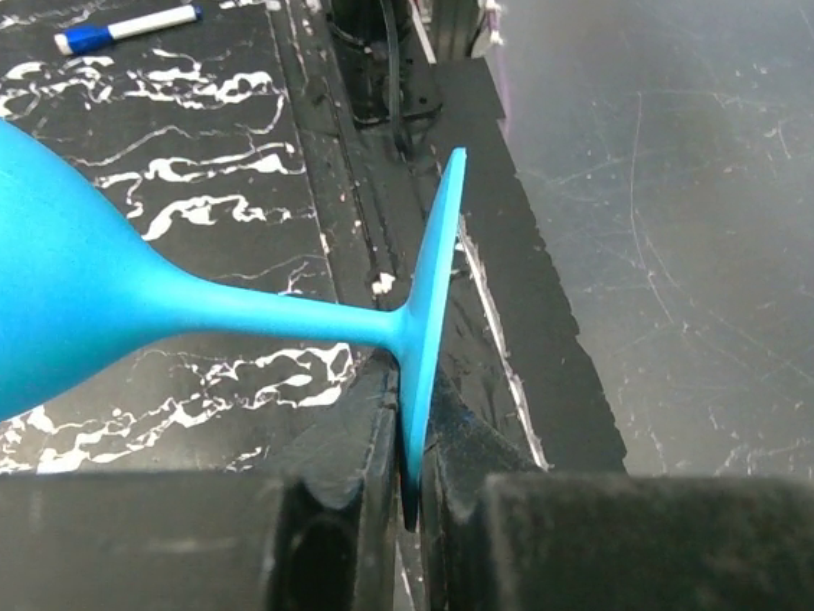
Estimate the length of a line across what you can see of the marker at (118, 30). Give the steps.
True size ≈ 11.2 cm
Opposite edges: (57, 46), (200, 10)
Size in pixels = √((200 - 57)² + (46 - 10)²) = 147 px
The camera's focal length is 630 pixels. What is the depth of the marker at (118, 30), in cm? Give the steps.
Distance = focal length × true size / size in pixels = 630 × 11.2 / 147 = 48.0 cm
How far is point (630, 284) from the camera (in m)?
0.427
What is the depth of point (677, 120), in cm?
48.9
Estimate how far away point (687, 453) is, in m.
0.381
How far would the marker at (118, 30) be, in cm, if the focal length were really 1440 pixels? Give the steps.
Distance = focal length × true size / size in pixels = 1440 × 11.2 / 147 = 109.7 cm
